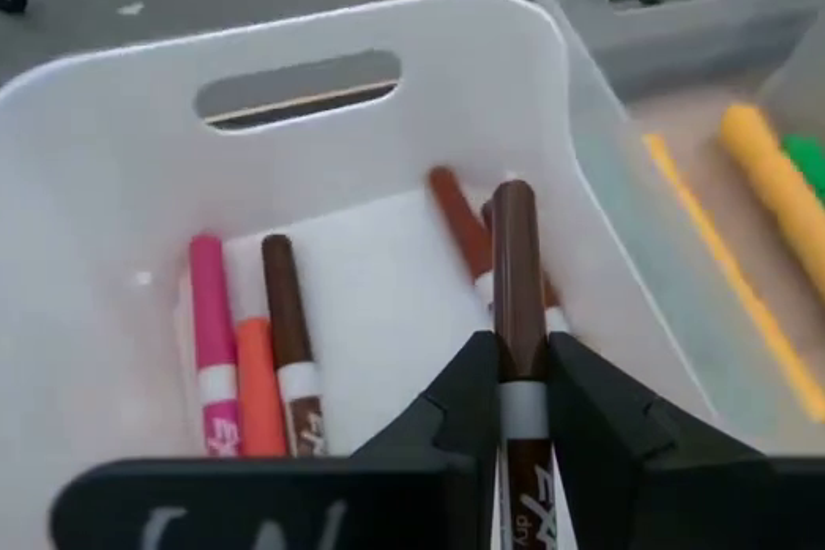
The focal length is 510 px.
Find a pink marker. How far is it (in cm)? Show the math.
Position in the image: (207, 322)
Endpoints: (195, 347), (236, 343)
Size in the image = √((236 - 195)² + (347 - 343)²) = 41 px
Actual size ≈ 1.3 cm
Depth = focal length · actual size / size in the image = 510 · 1.3 / 41 = 16.2 cm
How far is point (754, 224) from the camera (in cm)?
21.5
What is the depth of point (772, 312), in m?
0.199
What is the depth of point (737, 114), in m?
0.227
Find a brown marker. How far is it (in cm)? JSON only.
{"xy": [515, 251], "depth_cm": 10.9}
